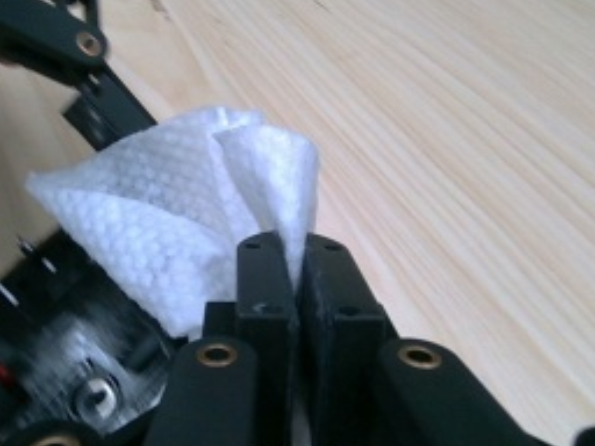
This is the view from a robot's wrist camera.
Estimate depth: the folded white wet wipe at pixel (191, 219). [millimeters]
95 millimetres.
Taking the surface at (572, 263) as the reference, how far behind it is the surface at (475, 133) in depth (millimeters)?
37 millimetres.
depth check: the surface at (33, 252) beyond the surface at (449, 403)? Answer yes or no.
Yes.
